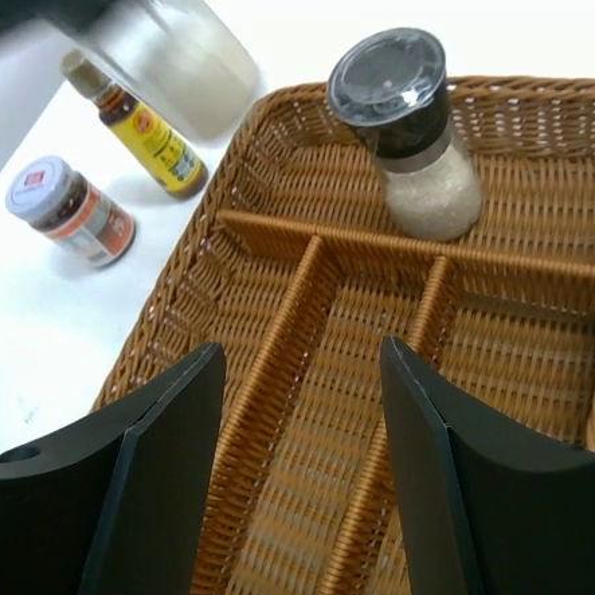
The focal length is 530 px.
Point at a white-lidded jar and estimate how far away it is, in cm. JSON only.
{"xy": [50, 194], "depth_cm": 42.0}
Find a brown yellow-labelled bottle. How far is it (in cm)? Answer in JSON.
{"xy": [145, 133], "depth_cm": 43.1}
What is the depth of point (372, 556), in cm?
28.0
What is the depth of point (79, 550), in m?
0.060
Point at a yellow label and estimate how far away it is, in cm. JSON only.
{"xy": [172, 163], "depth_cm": 45.9}
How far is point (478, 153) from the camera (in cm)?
38.0
